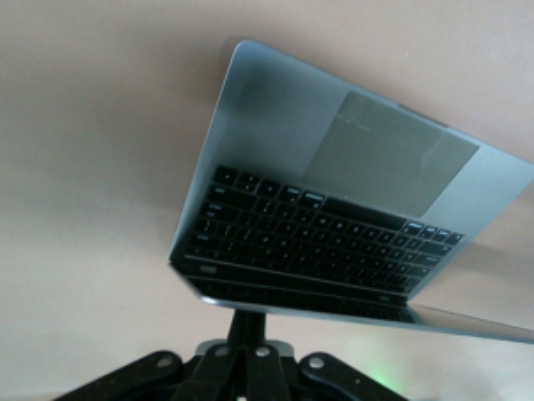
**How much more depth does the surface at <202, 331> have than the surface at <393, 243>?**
~5.6 cm

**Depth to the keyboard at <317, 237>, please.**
~31.8 cm

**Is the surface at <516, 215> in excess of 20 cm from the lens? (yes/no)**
yes

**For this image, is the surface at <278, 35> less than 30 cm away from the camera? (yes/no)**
yes

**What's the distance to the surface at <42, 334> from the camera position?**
~35.7 cm

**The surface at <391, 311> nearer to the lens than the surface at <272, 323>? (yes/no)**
yes

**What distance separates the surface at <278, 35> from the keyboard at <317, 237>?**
~18.4 cm

